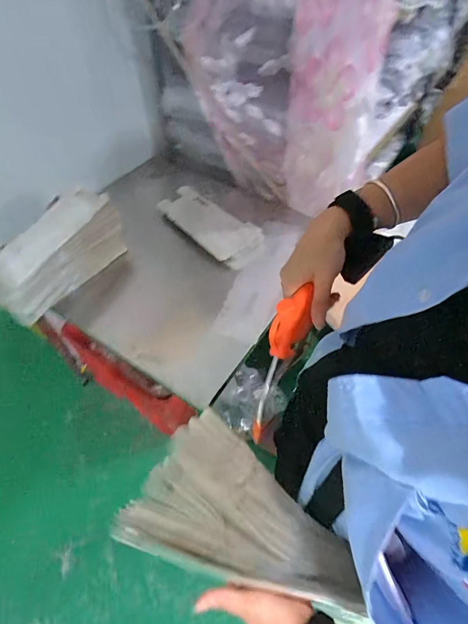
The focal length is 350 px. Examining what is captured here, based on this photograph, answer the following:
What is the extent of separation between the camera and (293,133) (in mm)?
852

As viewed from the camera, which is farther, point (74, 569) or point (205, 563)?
point (74, 569)

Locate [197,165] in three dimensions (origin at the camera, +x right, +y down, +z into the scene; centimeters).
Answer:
(-12.6, -50.1, 121.2)

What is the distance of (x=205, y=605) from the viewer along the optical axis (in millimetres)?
381

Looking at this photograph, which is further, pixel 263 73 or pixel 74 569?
pixel 74 569

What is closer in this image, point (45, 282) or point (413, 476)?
point (413, 476)

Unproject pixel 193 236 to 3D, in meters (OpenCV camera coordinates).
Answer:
(-0.108, -0.199, 0.941)

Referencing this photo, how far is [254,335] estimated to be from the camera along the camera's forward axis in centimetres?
82.8

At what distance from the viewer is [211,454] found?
44.0cm

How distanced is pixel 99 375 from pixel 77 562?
572mm

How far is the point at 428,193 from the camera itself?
41.3 centimetres

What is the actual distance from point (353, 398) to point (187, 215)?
0.86 m

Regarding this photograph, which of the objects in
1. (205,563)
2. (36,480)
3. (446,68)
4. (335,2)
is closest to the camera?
(205,563)

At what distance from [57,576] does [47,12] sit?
137.8cm

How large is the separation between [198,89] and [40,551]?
143.3 cm

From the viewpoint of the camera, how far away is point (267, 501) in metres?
0.41

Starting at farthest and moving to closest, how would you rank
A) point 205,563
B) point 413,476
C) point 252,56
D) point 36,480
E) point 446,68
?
point 446,68 → point 36,480 → point 252,56 → point 205,563 → point 413,476

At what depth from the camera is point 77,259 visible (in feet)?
2.84

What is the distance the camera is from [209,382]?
0.80 meters

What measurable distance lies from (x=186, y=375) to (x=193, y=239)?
0.37 meters

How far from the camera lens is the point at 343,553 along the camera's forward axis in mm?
381

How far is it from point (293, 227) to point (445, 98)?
2002 mm

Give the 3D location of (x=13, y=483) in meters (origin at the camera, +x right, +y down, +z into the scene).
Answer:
(-0.733, 0.569, 1.178)
